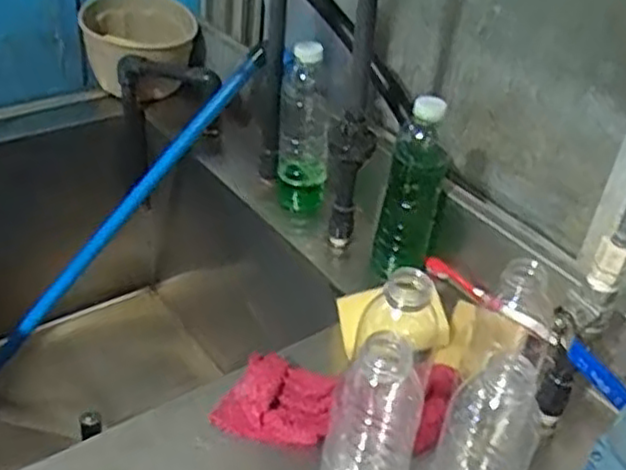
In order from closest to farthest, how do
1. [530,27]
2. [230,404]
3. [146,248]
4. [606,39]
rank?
[230,404]
[606,39]
[530,27]
[146,248]

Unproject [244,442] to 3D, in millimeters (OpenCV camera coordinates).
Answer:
(-59, 178, 628)

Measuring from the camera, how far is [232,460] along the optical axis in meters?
0.616

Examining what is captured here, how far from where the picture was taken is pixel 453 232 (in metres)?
0.805

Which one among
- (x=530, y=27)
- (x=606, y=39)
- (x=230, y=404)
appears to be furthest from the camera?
(x=530, y=27)

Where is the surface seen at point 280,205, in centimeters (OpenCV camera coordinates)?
(-4.1, -3.8, 93.2)

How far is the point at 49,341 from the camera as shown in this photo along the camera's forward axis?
1156 millimetres

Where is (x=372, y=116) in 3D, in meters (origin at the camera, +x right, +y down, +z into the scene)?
(0.082, -0.164, 1.007)

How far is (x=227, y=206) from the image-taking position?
1173 millimetres

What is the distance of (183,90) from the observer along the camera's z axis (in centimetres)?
111.7

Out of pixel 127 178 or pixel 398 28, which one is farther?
pixel 127 178

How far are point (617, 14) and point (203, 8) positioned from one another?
73.4 centimetres

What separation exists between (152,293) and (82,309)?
11.7 cm

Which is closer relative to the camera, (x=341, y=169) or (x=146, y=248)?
(x=341, y=169)

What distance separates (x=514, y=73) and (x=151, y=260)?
0.668 metres

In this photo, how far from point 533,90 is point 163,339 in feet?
2.337

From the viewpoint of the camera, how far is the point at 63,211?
117.9 centimetres

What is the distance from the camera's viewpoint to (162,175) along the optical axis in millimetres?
1021

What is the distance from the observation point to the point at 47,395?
3.717 feet

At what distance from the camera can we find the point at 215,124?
105.5cm

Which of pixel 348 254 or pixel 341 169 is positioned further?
pixel 348 254

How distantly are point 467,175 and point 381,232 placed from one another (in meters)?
0.197

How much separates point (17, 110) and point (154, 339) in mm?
416
